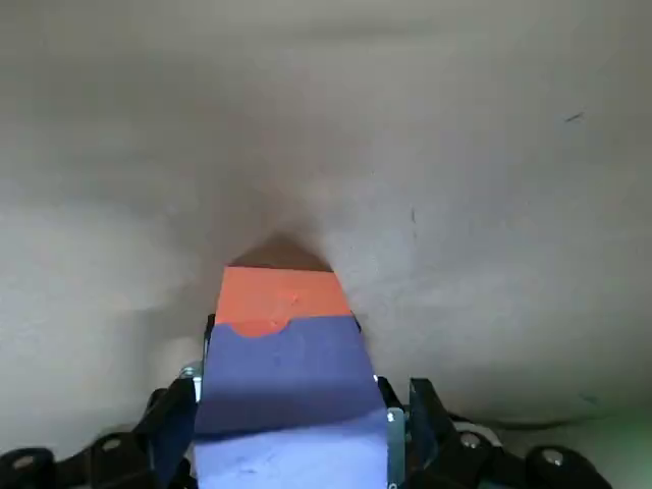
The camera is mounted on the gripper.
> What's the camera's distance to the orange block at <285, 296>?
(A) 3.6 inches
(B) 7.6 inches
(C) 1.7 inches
B
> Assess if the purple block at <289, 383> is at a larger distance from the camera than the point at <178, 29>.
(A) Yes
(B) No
B
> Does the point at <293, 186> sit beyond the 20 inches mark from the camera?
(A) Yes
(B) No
B
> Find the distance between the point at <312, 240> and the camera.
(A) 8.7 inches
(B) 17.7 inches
A
